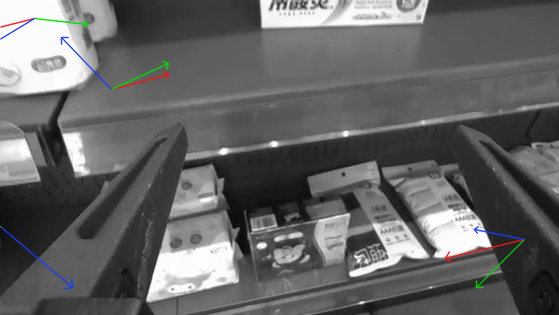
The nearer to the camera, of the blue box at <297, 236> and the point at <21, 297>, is the point at <21, 297>.
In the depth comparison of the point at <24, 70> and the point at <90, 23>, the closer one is the point at <24, 70>.
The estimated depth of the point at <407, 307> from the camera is 96.6 centimetres.
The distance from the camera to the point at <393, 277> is 61.1 centimetres.
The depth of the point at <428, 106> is 31.7 centimetres.
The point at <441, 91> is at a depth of 31.2 centimetres.
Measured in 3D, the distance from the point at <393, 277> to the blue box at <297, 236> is 20.9 centimetres.
